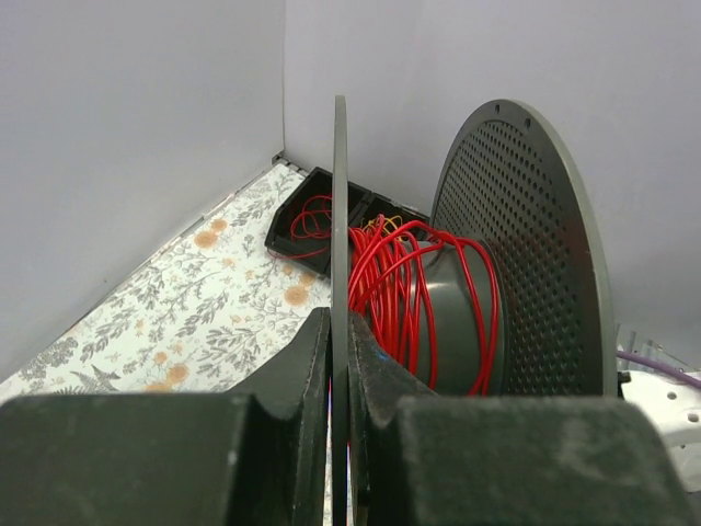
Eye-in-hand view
Check whether the spot at pixel (399, 287) lies at a greater depth than the spot at pixel (507, 63). (yes/no)
No

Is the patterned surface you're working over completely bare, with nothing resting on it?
No, there are objects resting on it, including a dark bin.

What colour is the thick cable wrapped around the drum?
The thick cable is red.

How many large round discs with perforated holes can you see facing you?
One

